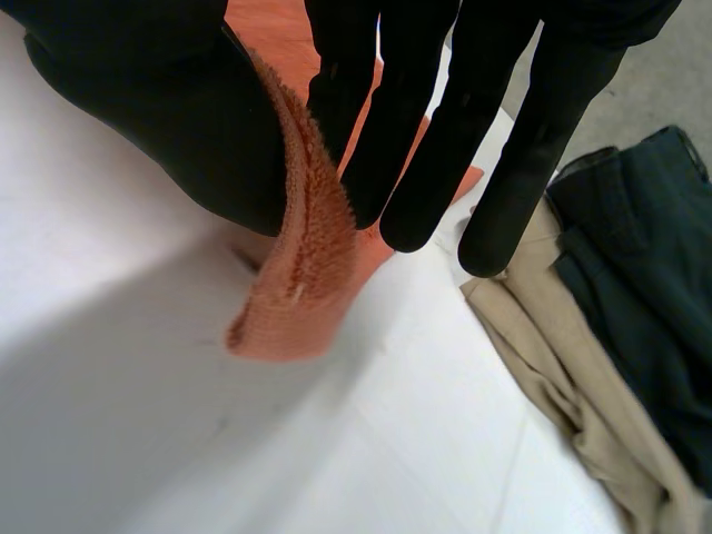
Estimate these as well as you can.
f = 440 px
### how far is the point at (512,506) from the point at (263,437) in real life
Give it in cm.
About 15.0cm

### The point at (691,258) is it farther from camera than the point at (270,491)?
Yes

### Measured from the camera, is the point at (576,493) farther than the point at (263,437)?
Yes

